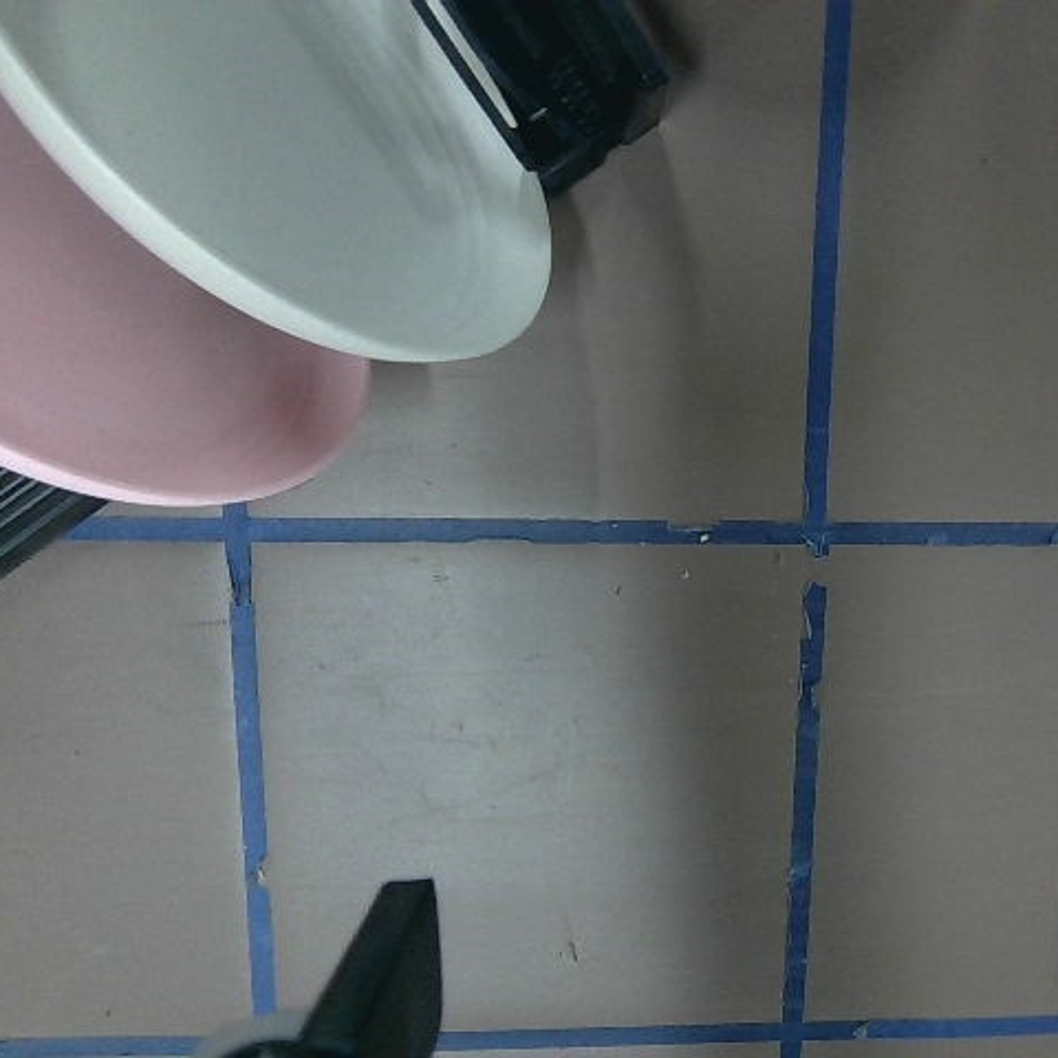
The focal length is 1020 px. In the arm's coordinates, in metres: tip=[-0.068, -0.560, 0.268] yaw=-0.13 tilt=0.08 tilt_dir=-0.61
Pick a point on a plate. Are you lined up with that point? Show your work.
Plate: at (296, 153)
Spot straight below the gripper: (649, 571)
Offset right in the image ≈ -0.107 m
Offset up in the image ≈ 0.150 m
Image right, in the arm's axes = (cos(yaw), sin(yaw)) = (cos(-0.13), sin(-0.13)) = (0.992, -0.130)
Image up, in the arm's axes = (-sin(yaw), cos(yaw)) = (0.130, 0.992)
Move = offset right × image right + offset up × image up = -0.107 × (0.992, -0.130) + 0.150 × (0.130, 0.992) = (-0.087, 0.163) m
Target = tip + move = (-0.068, -0.560) + (-0.087, 0.163) = (-0.155, -0.397) m
Distance to move = √((-0.087)² + 0.163²) = 0.185 m
Lined up (within 0.02 m)? 0.185 ≥ 0.02, so no
